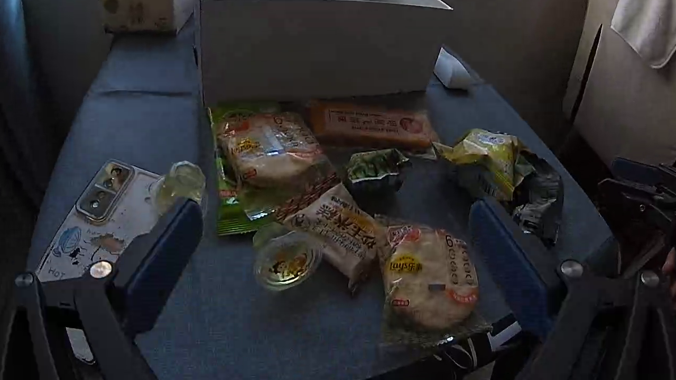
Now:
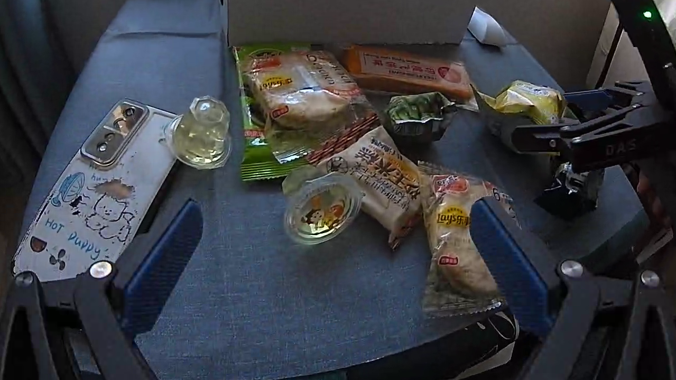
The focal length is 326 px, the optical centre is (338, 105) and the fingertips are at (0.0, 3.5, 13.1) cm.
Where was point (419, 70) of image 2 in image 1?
[381, 123]
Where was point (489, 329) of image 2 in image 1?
[445, 360]
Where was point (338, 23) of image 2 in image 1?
[307, 79]
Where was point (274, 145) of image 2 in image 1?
[245, 203]
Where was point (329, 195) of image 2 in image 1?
[292, 249]
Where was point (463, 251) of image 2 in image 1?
[414, 294]
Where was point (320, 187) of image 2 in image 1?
[284, 243]
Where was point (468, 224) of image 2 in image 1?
[419, 269]
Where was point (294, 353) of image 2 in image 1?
out of view
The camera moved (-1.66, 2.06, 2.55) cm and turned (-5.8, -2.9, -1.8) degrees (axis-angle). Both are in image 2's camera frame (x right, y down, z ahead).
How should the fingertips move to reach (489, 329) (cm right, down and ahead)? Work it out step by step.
In image 1: (445, 360)
Lens distortion: too large to triangulate
Depth ≈ 14.8 cm
Right of the camera ≈ 9.2 cm
Down from the camera ≈ 13.6 cm
From the fingertips = (right, down, depth) - fingertips = (9.2, 13.6, 14.8) - (0.0, 3.5, 13.1) = (9.2, 10.1, 1.7) cm
Would the fingertips close on that exact spot? no
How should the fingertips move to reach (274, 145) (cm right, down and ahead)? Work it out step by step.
In image 1: (245, 203)
Lens distortion: too large to triangulate
Depth ≈ 20.5 cm
Right of the camera = (x - centre x) · depth / focal length = (274 - 338) · 20.5 / 326 = -4.0 cm
Down from the camera = (y - centre y) · depth / focal length = (145 - 105) · 20.5 / 326 = 2.5 cm
From the fingertips = (right, down, depth) - fingertips = (-4.0, 2.5, 20.5) - (0.0, 3.5, 13.1) = (-4.0, -1.0, 7.4) cm
Would the fingertips close on that exact spot? no
